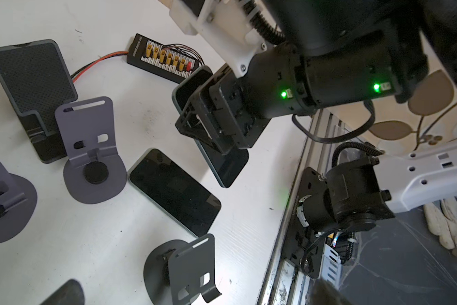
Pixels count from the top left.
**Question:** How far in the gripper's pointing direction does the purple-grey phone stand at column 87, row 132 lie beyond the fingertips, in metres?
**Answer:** 0.190 m

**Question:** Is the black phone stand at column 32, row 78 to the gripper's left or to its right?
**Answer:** left

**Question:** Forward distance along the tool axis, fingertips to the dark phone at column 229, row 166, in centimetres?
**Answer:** 22.1 cm

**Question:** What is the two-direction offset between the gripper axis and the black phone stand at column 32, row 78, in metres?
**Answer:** left: 0.186 m, up: 0.050 m

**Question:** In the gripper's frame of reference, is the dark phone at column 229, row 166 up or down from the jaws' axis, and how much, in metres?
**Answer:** down: 0.063 m

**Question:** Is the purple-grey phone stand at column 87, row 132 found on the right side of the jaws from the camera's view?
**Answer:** no

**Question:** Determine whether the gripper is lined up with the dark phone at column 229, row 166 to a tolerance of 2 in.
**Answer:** no

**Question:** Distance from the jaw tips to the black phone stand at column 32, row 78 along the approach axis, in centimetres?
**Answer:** 20.6 cm

